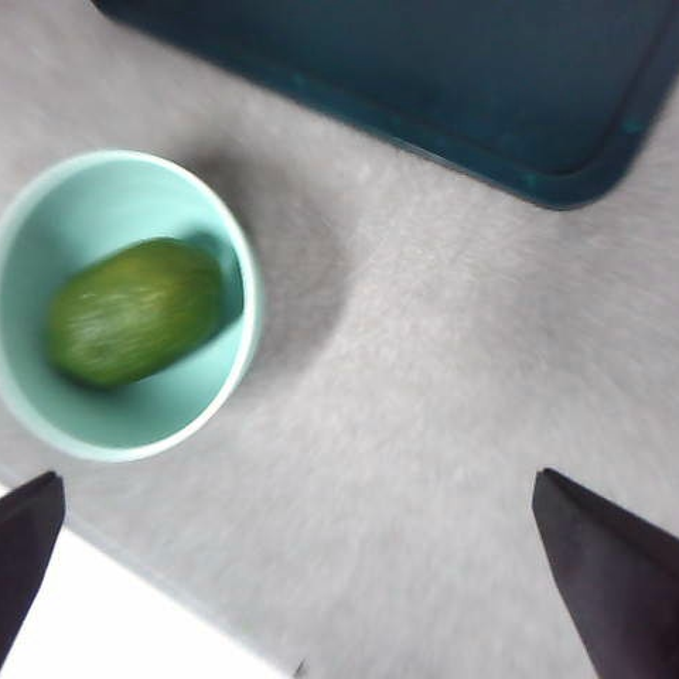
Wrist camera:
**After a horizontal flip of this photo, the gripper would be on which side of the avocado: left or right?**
left

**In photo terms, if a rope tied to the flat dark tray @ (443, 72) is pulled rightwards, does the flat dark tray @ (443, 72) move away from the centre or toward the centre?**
away from the centre

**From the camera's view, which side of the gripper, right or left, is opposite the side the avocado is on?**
right

